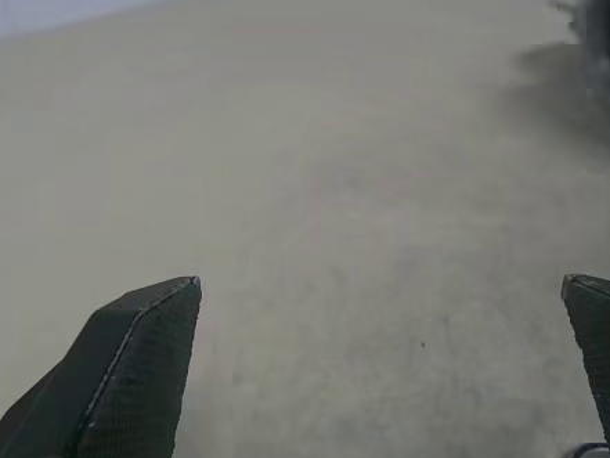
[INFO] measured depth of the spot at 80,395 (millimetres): 63
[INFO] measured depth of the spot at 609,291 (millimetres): 87
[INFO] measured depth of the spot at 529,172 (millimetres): 235
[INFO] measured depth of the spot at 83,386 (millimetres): 64
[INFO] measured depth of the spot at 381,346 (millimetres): 164
